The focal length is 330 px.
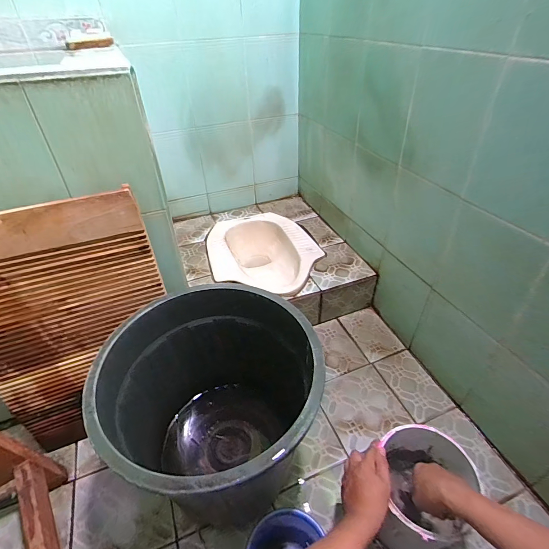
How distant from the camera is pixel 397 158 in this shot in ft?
2.819

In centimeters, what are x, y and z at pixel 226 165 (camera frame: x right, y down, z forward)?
(-19.1, -43.3, 131.7)

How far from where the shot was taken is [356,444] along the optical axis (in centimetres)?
82.2

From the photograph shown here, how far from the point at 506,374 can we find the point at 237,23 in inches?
50.05

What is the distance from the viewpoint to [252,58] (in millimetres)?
1148

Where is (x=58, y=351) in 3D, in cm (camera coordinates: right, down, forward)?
(-45.1, 16.1, 69.1)

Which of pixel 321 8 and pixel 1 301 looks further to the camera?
pixel 321 8

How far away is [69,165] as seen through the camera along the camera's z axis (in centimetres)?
58.8

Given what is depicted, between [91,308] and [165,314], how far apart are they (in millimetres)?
156

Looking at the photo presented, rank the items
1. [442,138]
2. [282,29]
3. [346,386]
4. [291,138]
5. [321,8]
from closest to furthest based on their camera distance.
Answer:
1. [442,138]
2. [346,386]
3. [321,8]
4. [282,29]
5. [291,138]

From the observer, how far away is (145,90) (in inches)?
42.67

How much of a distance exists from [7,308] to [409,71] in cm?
98.2

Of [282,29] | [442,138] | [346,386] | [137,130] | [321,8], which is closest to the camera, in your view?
[137,130]

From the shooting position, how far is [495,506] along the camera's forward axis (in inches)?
17.93

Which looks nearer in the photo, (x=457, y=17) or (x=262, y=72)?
(x=457, y=17)

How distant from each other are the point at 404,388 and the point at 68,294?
0.869 m

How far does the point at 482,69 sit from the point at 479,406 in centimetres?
76.7

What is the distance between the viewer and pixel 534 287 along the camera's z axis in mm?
672

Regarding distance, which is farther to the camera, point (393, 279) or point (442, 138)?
point (393, 279)

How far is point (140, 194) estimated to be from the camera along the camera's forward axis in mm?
665

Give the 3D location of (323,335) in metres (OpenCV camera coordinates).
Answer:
(0.156, 0.198, 1.064)

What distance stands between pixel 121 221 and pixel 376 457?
2.091ft

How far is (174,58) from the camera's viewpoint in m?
1.067
